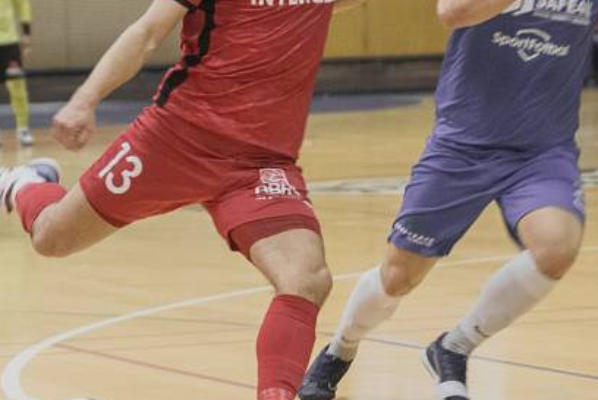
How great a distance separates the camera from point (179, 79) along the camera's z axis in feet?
20.2

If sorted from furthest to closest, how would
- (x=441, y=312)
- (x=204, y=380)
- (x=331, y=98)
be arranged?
(x=331, y=98) > (x=441, y=312) > (x=204, y=380)

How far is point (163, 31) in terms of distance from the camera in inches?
228

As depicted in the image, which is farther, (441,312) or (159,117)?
(441,312)

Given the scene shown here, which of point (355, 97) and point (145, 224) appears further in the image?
point (355, 97)

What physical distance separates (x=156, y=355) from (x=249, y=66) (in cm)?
242

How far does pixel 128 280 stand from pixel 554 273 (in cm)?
440

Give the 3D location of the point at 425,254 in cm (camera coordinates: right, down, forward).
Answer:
(43, 18, 693)

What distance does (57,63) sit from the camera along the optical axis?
29198mm

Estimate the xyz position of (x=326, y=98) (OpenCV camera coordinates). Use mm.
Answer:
(407, -1518, 30907)

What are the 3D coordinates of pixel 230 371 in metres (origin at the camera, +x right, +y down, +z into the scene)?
(-0.26, 0.65, 7.79)

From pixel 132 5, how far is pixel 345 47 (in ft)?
15.1

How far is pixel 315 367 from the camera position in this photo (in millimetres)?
7182

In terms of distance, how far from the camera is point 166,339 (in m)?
8.66

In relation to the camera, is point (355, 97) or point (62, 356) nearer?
point (62, 356)

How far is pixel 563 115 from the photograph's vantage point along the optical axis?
7.04 metres

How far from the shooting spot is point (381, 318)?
7.11 meters

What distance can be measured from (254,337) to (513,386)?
62.6 inches

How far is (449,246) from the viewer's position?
22.7 feet

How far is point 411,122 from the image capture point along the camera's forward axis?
23858 millimetres

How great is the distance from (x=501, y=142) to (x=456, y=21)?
0.62m

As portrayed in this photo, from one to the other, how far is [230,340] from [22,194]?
6.12ft

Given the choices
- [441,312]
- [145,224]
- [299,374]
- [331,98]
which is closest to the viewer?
[299,374]
